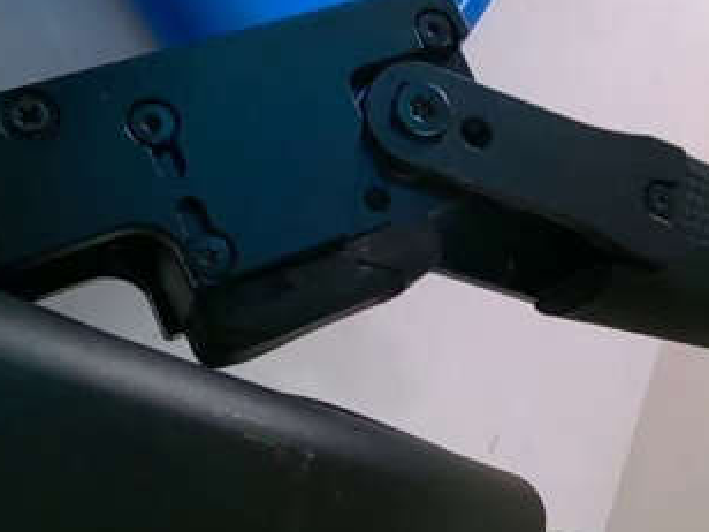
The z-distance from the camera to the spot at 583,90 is 42.7 cm.
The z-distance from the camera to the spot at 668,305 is 9.0 cm.
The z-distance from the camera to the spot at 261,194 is 8.0 cm.
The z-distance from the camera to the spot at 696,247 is 8.7 cm.
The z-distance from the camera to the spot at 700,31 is 54.6 cm.
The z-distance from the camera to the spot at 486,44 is 35.3 cm.
